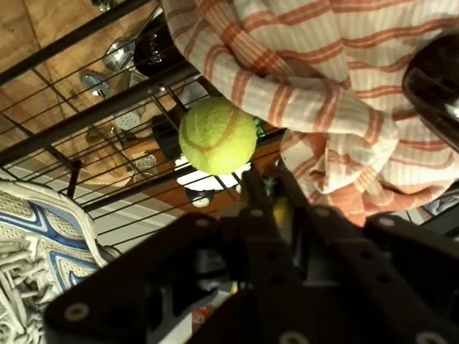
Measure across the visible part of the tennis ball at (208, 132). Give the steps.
Physical span ≈ 6.0 cm
Opposite edges: (184, 116), (249, 158)
Span in pixels = sqrt((249 - 184)^2 + (158 - 116)^2) = 77 px
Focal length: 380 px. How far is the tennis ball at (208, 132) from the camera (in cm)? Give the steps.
Depth = focal length * physical span / span in pixels = 380 * 6.0 / 77 = 29.6 cm
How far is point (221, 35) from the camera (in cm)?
25.7
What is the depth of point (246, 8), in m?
0.246
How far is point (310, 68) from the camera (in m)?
0.258
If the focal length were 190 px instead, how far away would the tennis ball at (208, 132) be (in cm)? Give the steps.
Depth = focal length * physical span / span in pixels = 190 * 6.0 / 77 = 14.8 cm
